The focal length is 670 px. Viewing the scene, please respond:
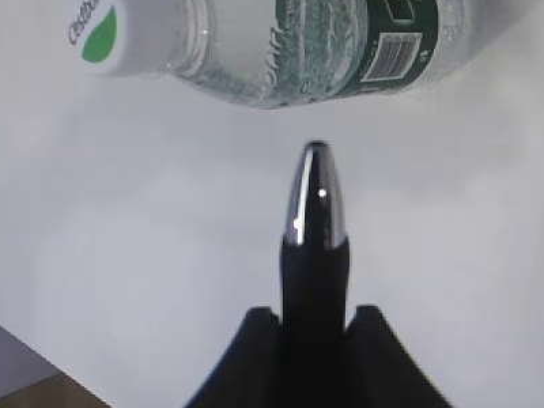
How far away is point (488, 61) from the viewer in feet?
0.97

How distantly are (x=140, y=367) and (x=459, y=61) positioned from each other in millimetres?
366

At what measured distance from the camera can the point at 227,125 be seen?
1.389ft

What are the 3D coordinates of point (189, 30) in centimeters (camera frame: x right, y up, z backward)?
(-2.4, 5.0, -19.5)

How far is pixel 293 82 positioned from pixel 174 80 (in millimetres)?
242

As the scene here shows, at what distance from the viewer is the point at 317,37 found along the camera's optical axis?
0.22 meters

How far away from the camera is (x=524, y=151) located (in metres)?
0.29

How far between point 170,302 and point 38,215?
0.19 m

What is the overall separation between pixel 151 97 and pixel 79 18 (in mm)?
283

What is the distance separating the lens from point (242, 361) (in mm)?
96

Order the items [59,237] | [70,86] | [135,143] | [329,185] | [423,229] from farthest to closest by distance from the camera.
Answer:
[59,237], [70,86], [135,143], [423,229], [329,185]

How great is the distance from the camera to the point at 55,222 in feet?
1.97

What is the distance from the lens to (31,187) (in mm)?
616

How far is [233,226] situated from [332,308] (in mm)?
336

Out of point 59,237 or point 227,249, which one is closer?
point 227,249

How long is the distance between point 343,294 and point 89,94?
0.46 meters

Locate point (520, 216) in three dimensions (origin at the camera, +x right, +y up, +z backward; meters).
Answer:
(0.113, -0.006, -0.299)

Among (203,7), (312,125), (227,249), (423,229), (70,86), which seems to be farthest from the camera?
(70,86)

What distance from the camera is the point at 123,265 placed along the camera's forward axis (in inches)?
21.12

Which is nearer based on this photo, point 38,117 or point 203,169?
point 203,169

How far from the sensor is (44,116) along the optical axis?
58.0cm

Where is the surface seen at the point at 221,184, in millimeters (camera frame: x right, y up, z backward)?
(-33, 13, -439)
